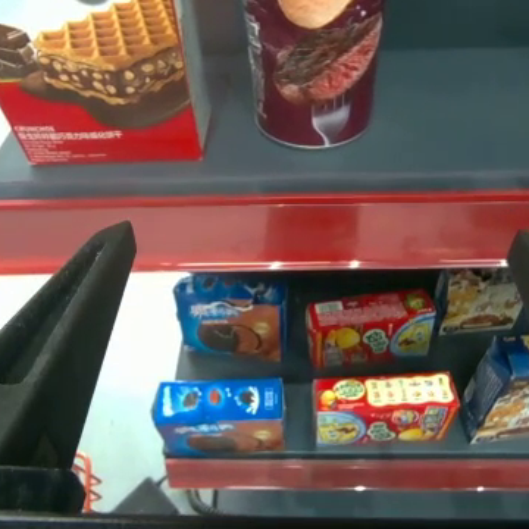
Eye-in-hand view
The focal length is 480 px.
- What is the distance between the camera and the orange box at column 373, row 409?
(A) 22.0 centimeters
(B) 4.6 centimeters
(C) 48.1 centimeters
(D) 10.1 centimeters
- C
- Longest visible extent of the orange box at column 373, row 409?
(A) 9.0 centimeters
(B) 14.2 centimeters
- B
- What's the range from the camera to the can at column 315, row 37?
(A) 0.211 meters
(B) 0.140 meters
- A
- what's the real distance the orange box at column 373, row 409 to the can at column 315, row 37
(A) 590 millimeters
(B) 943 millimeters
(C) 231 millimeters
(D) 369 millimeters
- D
